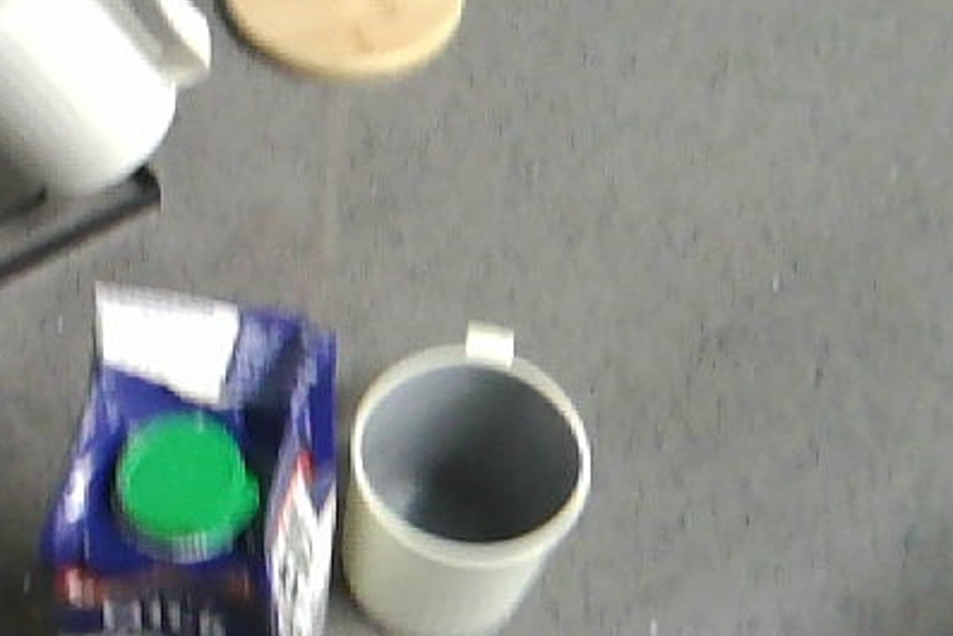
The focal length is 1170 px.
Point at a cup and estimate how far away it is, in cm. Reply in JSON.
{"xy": [414, 558], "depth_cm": 39.8}
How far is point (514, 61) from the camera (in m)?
0.620
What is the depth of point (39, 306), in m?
0.545
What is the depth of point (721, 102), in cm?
60.5
